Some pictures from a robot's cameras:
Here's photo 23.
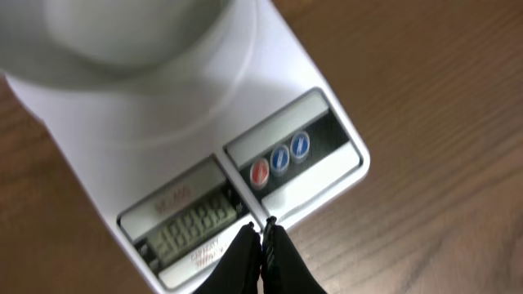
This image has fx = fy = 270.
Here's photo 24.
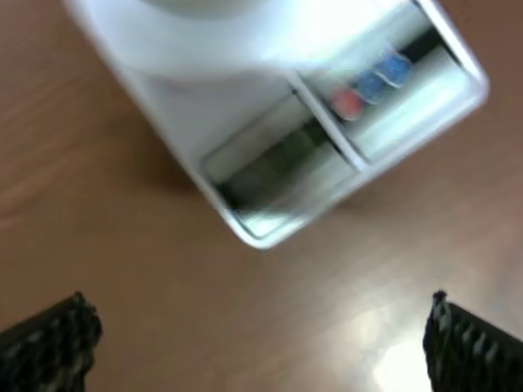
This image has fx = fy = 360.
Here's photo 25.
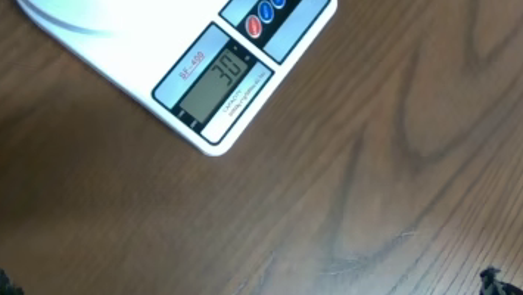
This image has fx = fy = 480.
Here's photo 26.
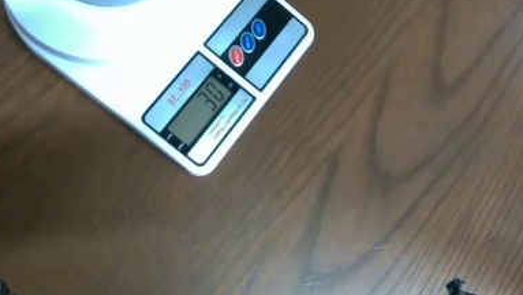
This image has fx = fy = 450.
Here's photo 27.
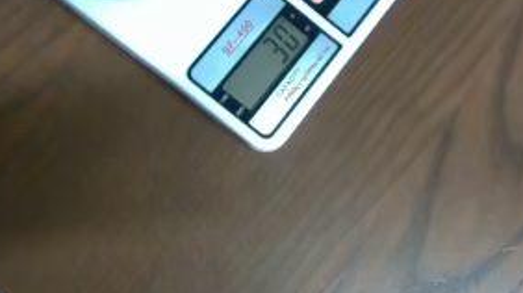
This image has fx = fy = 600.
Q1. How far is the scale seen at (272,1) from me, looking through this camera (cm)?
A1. 32.4

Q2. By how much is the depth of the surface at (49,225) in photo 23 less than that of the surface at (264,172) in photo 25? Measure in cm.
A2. 15.9

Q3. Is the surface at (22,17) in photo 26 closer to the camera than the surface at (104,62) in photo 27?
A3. Yes.

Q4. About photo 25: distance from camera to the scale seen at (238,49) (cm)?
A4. 32.6

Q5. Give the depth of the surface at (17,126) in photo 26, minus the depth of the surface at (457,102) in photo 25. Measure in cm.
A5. -5.2

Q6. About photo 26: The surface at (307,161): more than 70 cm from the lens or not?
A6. No.

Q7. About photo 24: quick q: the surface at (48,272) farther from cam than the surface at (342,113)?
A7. Yes.

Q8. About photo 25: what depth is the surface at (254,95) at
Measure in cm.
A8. 32.5

